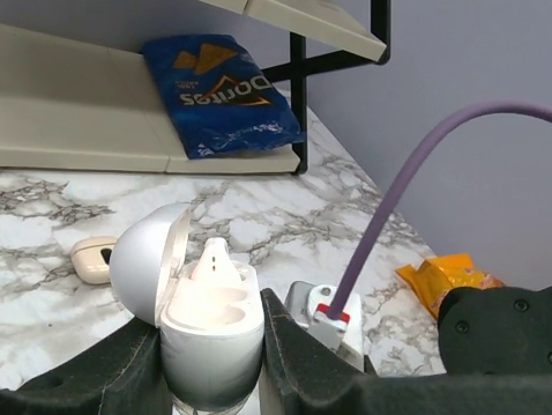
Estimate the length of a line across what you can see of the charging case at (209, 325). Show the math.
Physical size ≈ 4.8 cm
Endpoints: (147, 216), (249, 394)
Size in the image = √((249 - 147)² + (394 - 216)²) = 205 px
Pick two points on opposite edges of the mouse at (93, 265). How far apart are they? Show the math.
Physical size ≈ 4.3 cm
Endpoints: (93, 237), (93, 283)
Size in the image = 283 - 237 = 46 px
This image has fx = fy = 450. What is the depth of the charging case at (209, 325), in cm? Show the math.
Depth = focal length · physical size / size in the image = 450 · 4.8 / 205 = 10.5 cm
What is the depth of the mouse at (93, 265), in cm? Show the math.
Depth = focal length · physical size / size in the image = 450 · 4.3 / 46 = 42.1 cm
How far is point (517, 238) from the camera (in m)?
0.73
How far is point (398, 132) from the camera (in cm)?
86.7
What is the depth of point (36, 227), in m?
0.42
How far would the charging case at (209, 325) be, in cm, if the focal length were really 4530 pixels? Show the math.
Depth = focal length · physical size / size in the image = 4530 · 4.8 / 205 = 106.1 cm
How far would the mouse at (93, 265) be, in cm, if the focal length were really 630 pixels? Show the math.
Depth = focal length · physical size / size in the image = 630 · 4.3 / 46 = 58.9 cm
